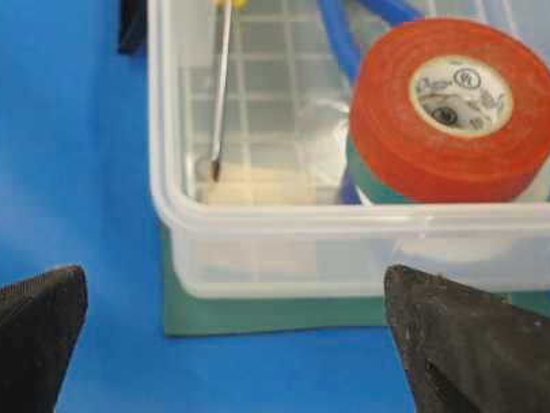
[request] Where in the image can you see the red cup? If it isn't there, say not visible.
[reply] not visible
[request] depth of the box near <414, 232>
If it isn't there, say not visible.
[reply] 30.8 centimeters
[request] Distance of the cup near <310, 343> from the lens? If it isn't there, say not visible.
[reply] not visible
